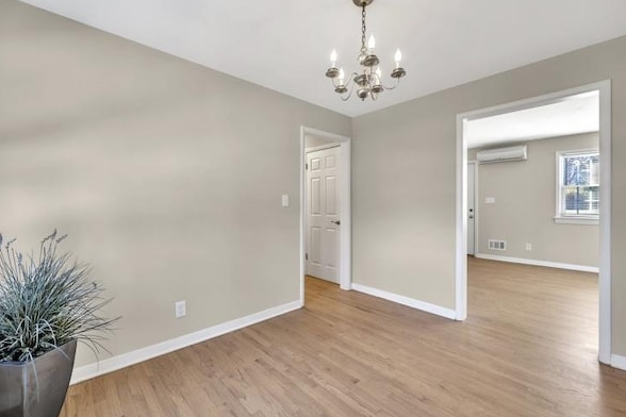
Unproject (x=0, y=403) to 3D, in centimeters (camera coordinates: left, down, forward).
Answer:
(136, 85, 116)

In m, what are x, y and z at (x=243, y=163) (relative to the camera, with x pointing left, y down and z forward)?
(0.67, -0.43, 2.64)

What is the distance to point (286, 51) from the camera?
2.20 meters

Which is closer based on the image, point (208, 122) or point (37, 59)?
point (37, 59)

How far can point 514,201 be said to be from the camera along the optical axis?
5.53 m

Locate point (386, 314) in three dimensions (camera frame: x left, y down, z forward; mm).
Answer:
(-783, 1130, 2938)

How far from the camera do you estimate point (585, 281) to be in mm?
4157

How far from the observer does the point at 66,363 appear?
1.29 meters

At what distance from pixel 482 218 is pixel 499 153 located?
137cm

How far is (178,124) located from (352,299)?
2666 millimetres

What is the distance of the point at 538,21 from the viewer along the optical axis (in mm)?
1866

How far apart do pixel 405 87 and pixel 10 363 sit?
11.2ft

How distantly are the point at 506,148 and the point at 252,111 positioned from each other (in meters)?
5.22

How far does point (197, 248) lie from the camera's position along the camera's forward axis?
2334mm

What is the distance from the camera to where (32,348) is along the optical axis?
120cm

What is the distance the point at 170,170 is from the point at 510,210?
610 centimetres

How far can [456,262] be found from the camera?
2811 millimetres

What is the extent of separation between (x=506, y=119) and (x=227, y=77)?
385 cm

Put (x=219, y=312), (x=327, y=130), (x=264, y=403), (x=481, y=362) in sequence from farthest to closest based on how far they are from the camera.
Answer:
(x=327, y=130), (x=219, y=312), (x=481, y=362), (x=264, y=403)

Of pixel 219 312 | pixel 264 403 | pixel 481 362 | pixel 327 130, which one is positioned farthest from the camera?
pixel 327 130

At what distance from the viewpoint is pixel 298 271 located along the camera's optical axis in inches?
123

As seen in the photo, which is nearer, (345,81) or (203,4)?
(203,4)

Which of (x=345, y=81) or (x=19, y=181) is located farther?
(x=345, y=81)
